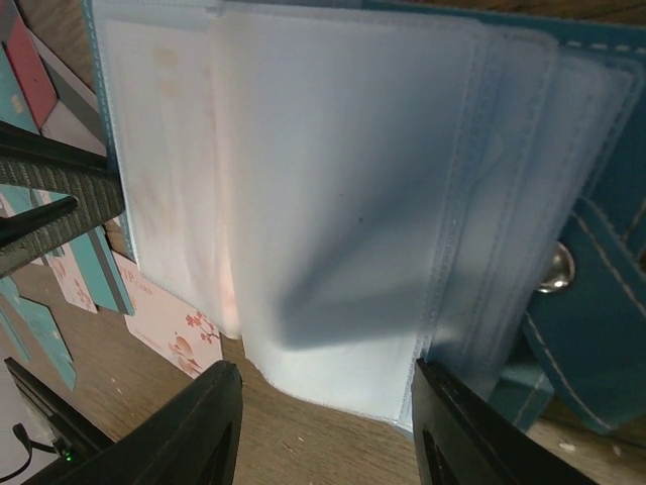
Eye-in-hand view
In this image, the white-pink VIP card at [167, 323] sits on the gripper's left.
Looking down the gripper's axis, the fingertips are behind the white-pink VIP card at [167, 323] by 3 inches.
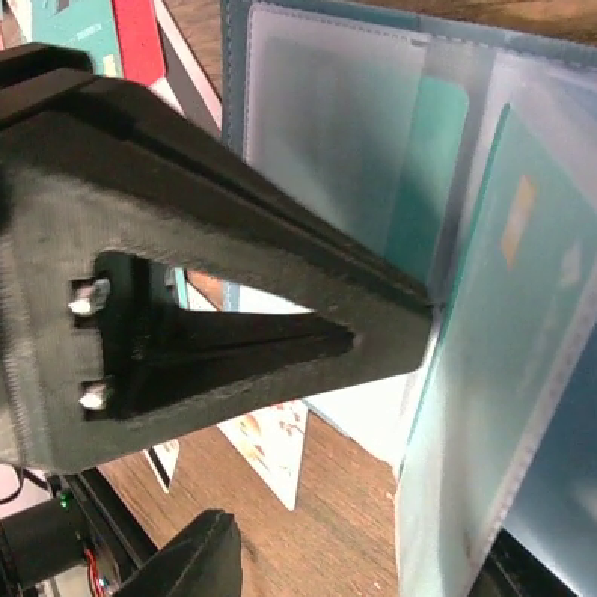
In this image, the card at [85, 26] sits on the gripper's left.
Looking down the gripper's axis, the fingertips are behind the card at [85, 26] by 8 inches.
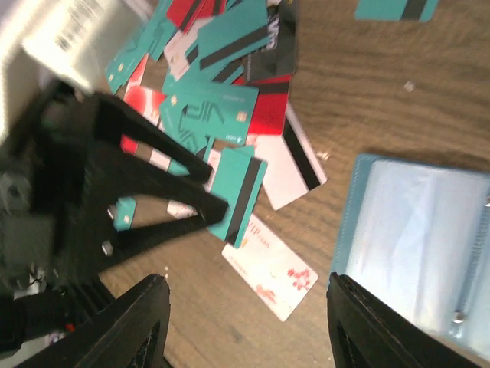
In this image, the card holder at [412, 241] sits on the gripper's right.
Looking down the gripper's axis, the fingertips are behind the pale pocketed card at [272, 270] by 5 inches.
